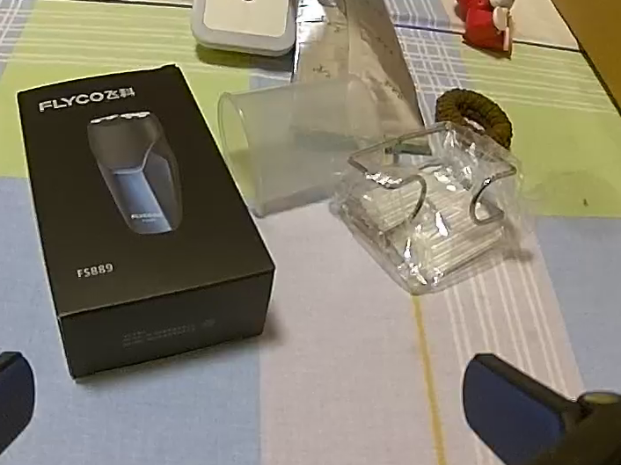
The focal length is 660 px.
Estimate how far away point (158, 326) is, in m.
0.233
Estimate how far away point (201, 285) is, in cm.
22.7
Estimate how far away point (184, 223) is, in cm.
24.4
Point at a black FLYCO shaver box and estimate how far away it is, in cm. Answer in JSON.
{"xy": [159, 264], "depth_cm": 23.0}
